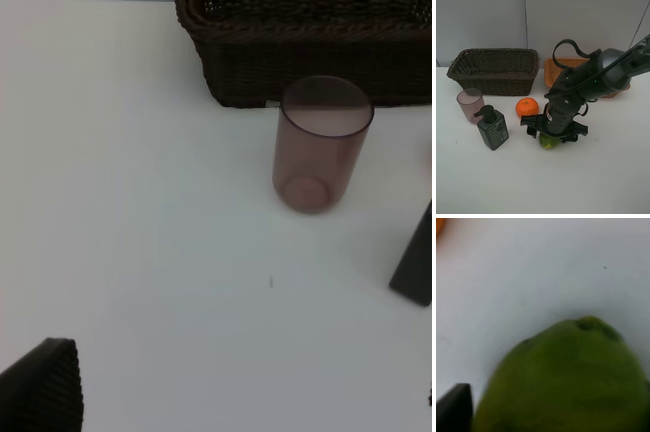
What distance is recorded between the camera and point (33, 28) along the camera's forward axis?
1.947 feet

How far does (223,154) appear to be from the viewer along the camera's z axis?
0.497m

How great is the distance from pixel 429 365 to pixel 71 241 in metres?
0.281

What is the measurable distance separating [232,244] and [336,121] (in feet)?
0.411

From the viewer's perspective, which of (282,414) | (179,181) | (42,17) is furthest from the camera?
(42,17)

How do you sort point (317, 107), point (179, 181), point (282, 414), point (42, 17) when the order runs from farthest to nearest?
1. point (42, 17)
2. point (179, 181)
3. point (317, 107)
4. point (282, 414)

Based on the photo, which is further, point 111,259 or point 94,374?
point 111,259

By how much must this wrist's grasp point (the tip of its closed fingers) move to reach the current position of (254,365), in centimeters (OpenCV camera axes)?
(1.7, 7.3, 25.4)

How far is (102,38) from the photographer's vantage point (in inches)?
23.14

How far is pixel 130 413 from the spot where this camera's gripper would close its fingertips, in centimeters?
26.0

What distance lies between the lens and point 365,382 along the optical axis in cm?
37.2

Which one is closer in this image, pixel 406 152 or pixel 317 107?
pixel 317 107

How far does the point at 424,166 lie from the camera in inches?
19.40

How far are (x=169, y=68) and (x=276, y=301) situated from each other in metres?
0.283

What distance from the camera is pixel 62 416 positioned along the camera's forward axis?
4.28 inches

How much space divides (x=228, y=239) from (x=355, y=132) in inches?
5.12

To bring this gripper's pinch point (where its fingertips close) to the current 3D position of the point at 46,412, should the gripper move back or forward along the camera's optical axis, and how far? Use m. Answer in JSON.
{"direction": "back", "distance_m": 0.023}

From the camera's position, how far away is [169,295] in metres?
0.408

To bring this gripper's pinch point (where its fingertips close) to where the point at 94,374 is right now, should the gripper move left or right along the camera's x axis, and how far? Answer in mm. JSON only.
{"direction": "left", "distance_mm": 90}

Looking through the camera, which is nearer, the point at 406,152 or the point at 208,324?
the point at 208,324

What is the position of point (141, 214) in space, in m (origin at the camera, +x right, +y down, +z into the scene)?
(-0.061, -0.001, 0.453)

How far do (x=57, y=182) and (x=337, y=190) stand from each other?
0.769 ft

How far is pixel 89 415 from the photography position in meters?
0.355

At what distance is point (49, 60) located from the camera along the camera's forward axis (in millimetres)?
564

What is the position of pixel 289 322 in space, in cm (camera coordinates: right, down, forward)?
(5.4, 7.8, 39.8)

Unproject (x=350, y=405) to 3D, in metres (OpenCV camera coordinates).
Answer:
(0.090, 0.126, 0.362)

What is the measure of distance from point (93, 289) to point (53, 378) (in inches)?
12.32
